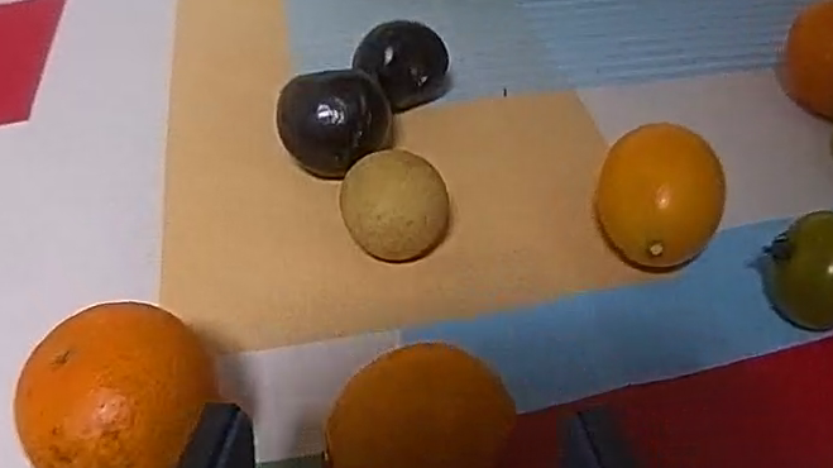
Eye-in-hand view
Considering only the image's vertical axis, to reach the pale tan round fruit at (389, 201), which way does the orange at (115, 390) need to move?
A) down
B) up
B
Where is the pale tan round fruit at (389, 201) relative to the orange at (115, 390) in the image, left or right?
A) right
B) left
A
Assess: is the pale tan round fruit at (389, 201) narrow enough for a finger spread of 40 mm?
A) No
B) Yes
B
